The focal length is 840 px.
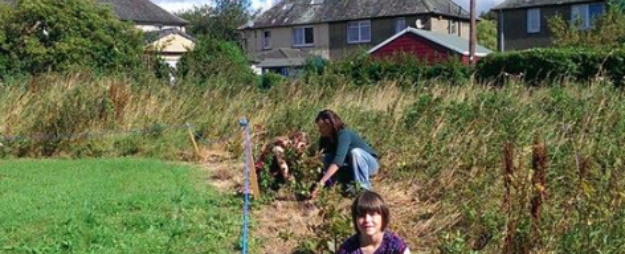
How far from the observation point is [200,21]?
71.5 metres

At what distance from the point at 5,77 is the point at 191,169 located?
919 cm

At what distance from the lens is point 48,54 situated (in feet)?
83.3

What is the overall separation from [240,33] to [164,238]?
5346cm

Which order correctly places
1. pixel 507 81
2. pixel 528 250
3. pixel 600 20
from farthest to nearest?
1. pixel 600 20
2. pixel 507 81
3. pixel 528 250

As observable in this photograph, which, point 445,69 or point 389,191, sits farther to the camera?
point 445,69

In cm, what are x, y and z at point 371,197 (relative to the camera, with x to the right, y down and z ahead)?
(31, 37, 439)

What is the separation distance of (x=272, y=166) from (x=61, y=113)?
6.88 meters

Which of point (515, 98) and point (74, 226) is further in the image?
point (515, 98)

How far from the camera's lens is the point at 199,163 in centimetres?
1275

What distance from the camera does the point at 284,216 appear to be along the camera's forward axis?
7547mm

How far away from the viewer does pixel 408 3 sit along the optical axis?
158ft

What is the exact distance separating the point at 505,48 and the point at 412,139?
36.7 meters

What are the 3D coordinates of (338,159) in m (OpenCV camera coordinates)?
(0.23, 0.30, 7.66)

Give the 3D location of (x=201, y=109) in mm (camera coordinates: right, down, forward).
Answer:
(-1998, -322, 15249)

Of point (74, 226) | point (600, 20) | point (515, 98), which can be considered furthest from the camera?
point (600, 20)

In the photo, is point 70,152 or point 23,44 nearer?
point 70,152

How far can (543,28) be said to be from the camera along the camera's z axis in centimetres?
4307

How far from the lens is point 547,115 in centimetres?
873

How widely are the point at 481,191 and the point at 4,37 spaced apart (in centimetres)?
1949

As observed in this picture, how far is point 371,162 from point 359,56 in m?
17.6

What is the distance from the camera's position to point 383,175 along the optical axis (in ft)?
29.1

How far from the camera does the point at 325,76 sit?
17.1 m
